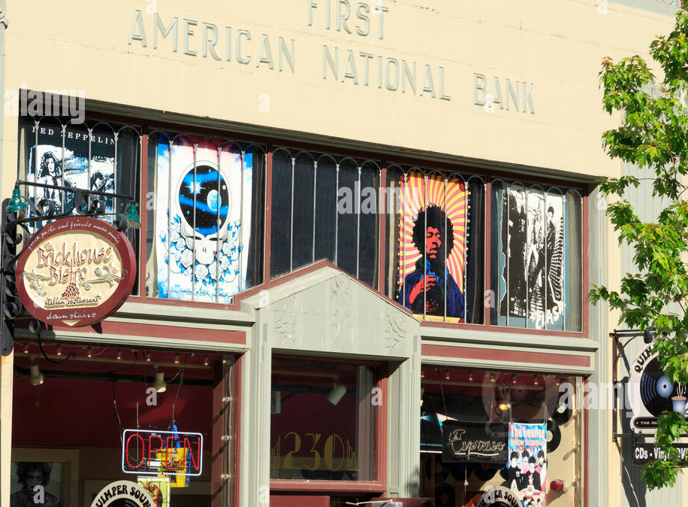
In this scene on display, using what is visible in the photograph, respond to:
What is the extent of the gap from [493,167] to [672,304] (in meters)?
3.30

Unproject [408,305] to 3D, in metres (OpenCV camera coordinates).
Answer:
(0.85, 0.69, 17.85)

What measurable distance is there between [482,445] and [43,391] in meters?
6.01

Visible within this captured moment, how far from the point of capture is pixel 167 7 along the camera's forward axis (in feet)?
52.7

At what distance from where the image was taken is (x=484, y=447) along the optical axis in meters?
18.2

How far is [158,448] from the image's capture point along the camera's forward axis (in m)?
15.9

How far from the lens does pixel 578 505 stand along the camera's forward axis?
750 inches

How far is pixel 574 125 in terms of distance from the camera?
19154 millimetres

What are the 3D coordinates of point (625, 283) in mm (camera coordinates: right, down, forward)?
(3067, 332, 14746)

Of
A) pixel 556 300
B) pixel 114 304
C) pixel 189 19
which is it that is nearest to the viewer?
pixel 114 304

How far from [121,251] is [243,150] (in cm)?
380

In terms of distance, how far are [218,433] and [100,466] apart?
143 centimetres

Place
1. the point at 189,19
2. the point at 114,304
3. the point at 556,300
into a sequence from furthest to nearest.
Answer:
1. the point at 556,300
2. the point at 189,19
3. the point at 114,304

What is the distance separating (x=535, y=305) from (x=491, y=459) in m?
2.26

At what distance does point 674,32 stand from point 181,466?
7688mm

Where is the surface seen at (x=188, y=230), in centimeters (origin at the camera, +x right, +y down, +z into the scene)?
(-185, -27, 1621)

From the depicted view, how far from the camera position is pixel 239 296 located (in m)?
16.5

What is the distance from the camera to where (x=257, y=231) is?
54.8ft

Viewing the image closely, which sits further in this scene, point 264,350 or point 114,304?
point 264,350

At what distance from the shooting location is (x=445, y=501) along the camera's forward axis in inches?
710

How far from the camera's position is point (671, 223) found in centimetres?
1424

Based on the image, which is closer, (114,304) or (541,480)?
(114,304)

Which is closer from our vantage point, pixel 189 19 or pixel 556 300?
pixel 189 19
